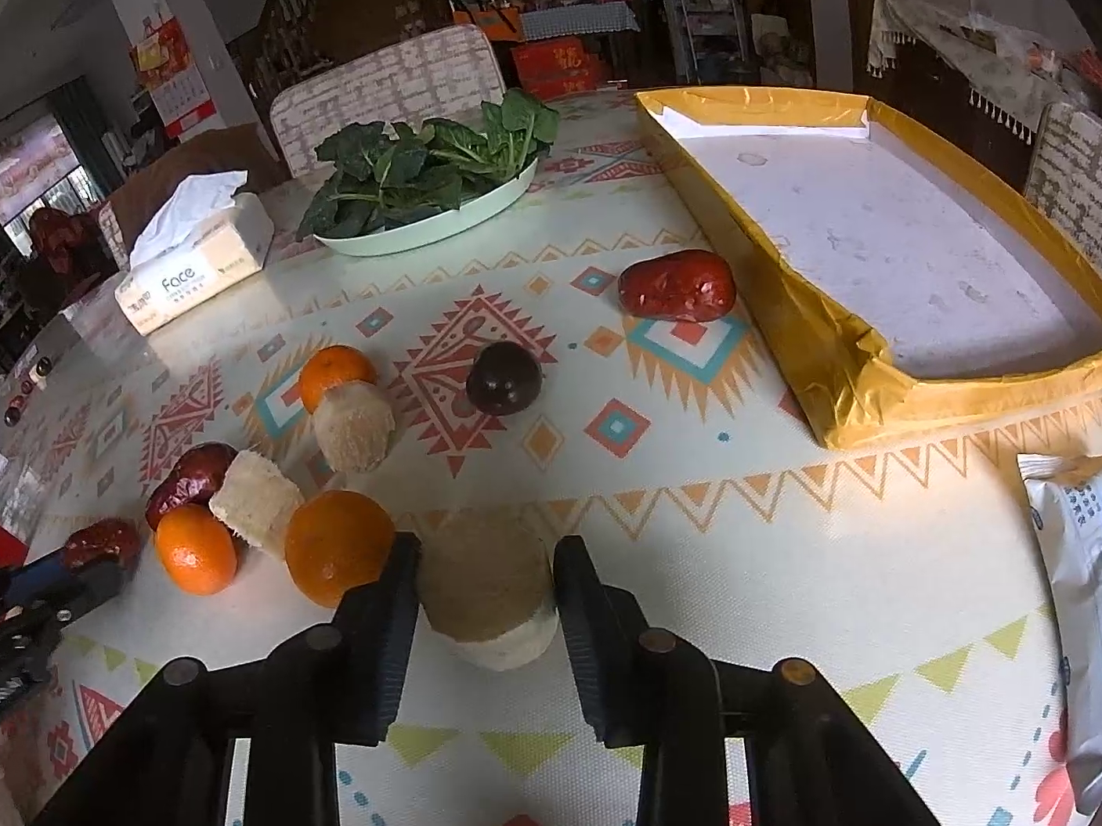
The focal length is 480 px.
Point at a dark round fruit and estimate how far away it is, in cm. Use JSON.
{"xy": [506, 375], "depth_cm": 15.9}
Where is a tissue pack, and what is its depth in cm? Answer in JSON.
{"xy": [227, 248], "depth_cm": 31.5}
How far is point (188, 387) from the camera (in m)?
0.262
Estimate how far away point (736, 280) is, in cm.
17.7
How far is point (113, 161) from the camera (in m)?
3.921
